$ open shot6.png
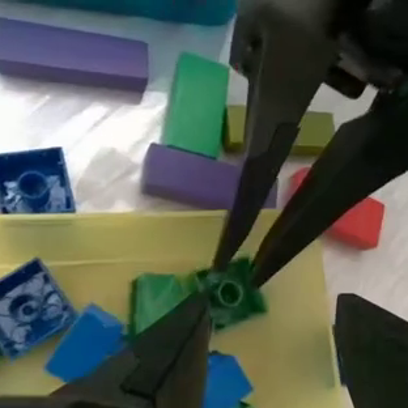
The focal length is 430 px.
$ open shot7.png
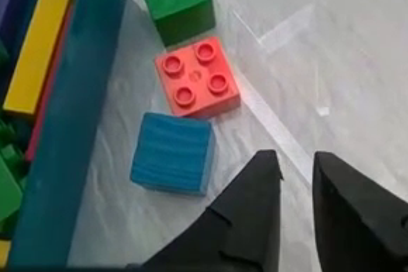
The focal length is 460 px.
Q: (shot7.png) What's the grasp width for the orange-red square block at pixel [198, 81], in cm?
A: Approximately 3.1 cm
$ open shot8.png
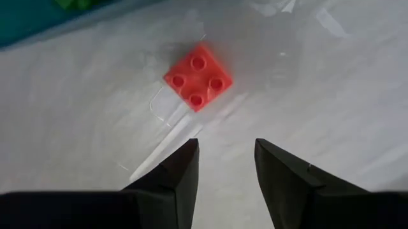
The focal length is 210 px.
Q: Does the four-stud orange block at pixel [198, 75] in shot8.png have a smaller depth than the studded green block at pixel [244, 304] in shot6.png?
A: Yes
